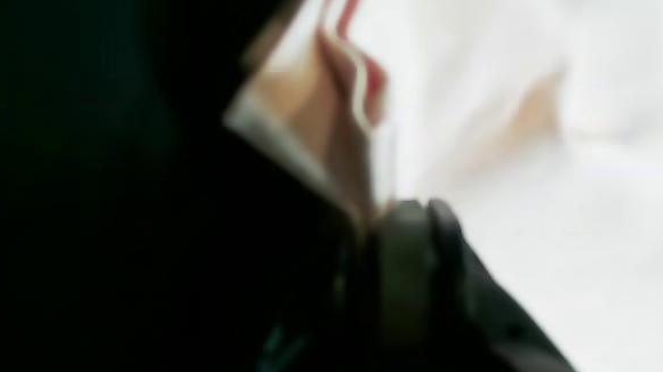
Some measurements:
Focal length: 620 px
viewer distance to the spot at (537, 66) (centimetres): 14
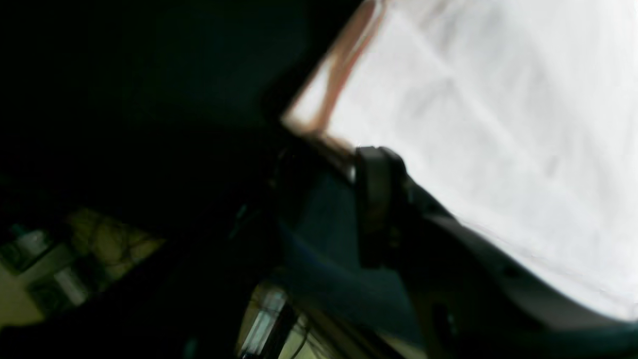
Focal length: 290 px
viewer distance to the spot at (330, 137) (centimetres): 13
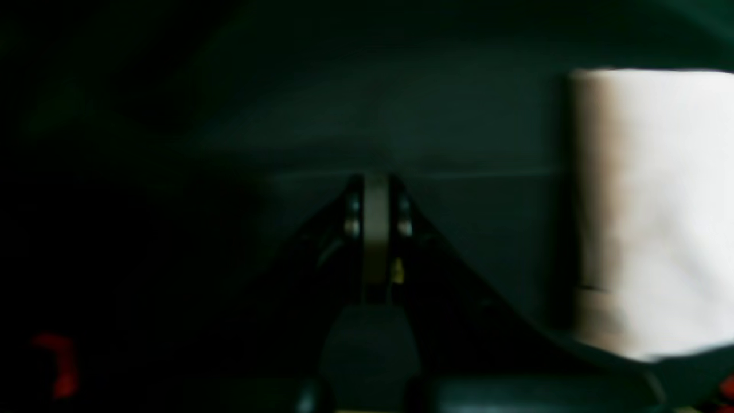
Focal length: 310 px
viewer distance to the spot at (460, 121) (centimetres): 18
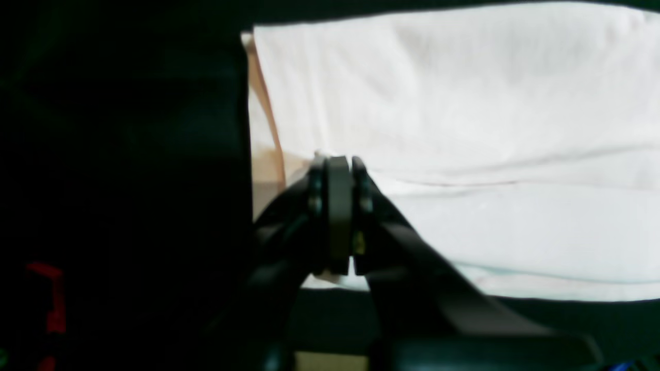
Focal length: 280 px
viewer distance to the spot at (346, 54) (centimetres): 14
